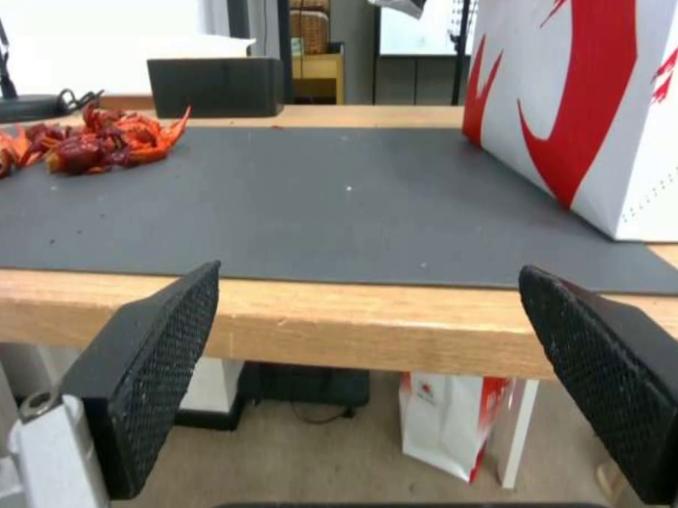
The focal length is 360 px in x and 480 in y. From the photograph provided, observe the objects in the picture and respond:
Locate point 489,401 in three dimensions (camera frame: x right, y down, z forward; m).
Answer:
(0.389, 0.289, 0.930)

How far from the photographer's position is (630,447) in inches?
3.00

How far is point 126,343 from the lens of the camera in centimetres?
7.7

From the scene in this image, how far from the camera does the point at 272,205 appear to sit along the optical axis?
29.7cm

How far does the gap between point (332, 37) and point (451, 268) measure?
8.713 feet

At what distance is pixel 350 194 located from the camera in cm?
31.6

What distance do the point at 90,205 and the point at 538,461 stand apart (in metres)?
1.193

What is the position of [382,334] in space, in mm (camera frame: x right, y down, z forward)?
(21, 30, 175)

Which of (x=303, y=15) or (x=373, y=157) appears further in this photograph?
(x=303, y=15)

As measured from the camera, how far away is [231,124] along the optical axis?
62.3cm

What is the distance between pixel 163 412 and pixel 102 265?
0.171 m

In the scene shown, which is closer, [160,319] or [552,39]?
[160,319]

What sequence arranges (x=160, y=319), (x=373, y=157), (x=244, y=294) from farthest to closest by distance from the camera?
(x=373, y=157), (x=244, y=294), (x=160, y=319)

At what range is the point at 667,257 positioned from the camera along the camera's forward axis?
22.1 cm

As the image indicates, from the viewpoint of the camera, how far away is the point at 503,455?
974 millimetres

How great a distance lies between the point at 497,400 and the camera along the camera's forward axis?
3.112 feet

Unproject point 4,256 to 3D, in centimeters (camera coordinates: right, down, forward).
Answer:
(-21.4, 0.1, 22.7)

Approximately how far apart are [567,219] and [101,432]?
29.8 centimetres

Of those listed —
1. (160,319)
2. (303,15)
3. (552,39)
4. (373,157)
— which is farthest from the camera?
(303,15)

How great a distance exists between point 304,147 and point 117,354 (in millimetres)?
407

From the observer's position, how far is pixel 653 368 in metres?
0.072

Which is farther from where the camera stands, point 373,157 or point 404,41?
point 404,41

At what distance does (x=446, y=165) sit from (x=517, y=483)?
0.901 m
